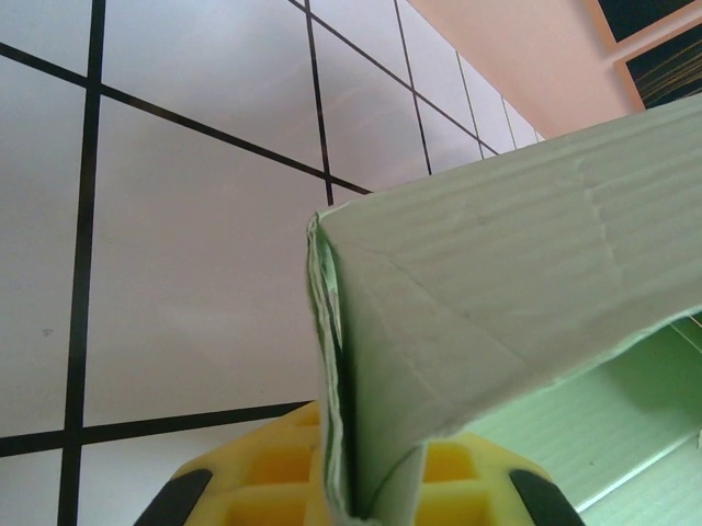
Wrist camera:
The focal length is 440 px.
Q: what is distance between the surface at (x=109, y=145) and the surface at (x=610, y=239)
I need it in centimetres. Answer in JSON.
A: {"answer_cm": 13.3}
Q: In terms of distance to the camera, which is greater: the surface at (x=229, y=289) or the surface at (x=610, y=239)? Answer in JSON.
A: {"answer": "surface at (x=229, y=289)"}
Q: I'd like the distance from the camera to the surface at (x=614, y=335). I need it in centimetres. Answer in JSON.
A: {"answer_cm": 6.5}
